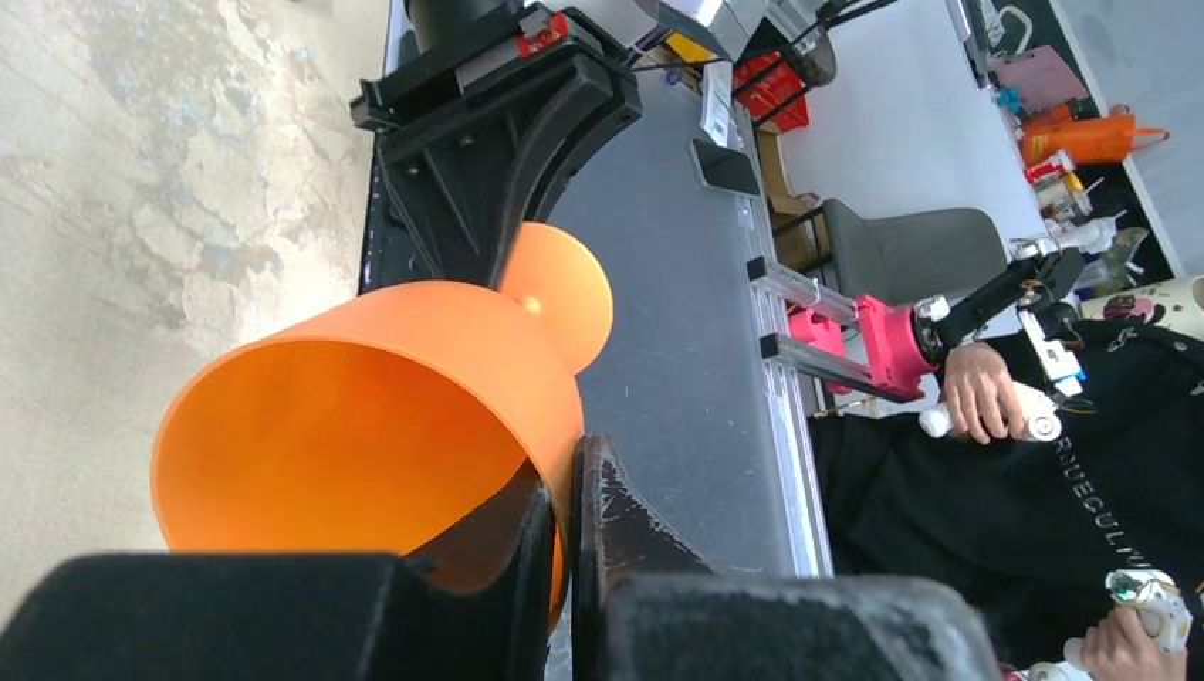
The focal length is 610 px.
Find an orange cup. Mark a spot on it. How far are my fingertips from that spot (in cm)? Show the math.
Where the fingertips would meet: at (579, 449), depth ~ 14.8 cm
Orange cup: at (365, 422), depth ~ 16.2 cm
Ahead = object depth - fingertip depth = 16.2 - 14.8 = 1.4 cm
Right of the fingertips ~ -5.8 cm
Down from the fingertips ~ -0.5 cm
Total distance = sqrt(ahead**2 + right**2 + down**2) = sqrt(1.4**2 + (-5.8)**2 + (-0.5)**2) = 6.0 cm
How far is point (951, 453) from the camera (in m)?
0.908
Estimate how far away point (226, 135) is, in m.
0.406
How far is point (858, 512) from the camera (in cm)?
94.2
